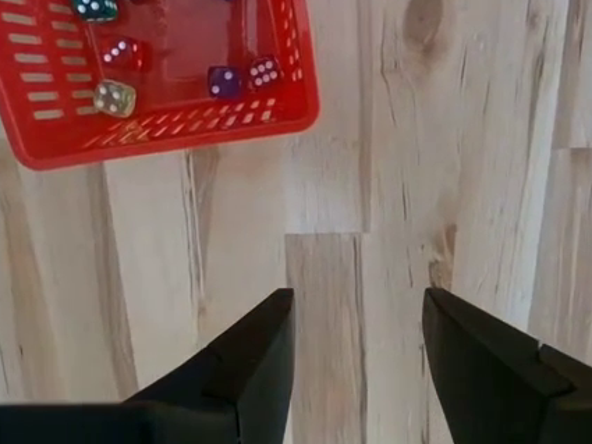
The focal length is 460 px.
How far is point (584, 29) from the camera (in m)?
0.206
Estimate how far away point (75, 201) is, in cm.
23.0
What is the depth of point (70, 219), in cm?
23.3
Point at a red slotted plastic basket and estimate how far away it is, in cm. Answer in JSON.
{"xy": [204, 31], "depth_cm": 20.3}
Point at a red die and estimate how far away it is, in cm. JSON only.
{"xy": [123, 50], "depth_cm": 20.0}
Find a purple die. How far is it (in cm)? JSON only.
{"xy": [224, 85], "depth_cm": 20.0}
